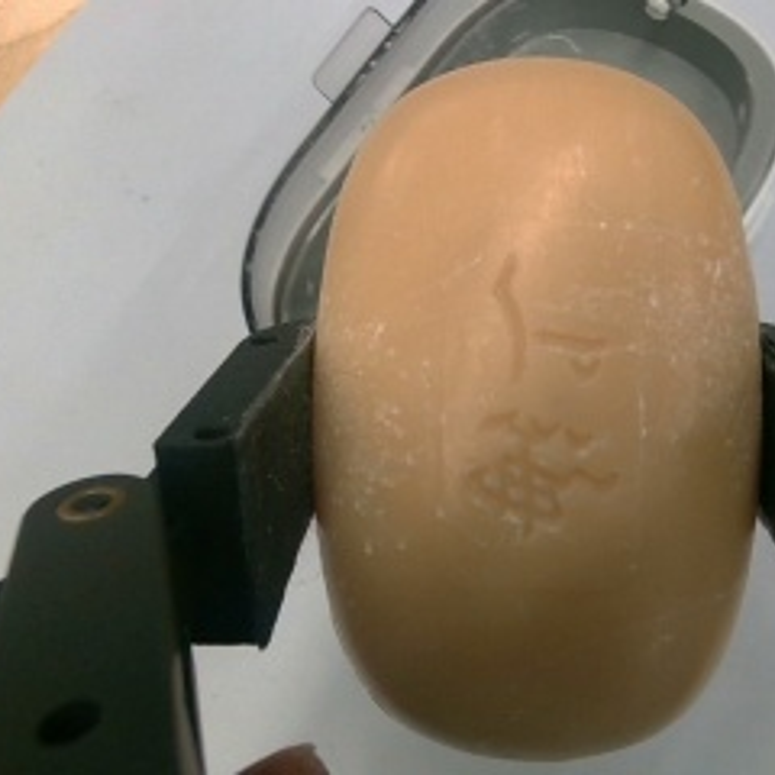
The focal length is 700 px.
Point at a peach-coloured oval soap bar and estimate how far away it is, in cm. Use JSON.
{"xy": [537, 360], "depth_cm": 7.3}
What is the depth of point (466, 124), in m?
0.080
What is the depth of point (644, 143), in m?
0.080
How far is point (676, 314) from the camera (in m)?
0.077
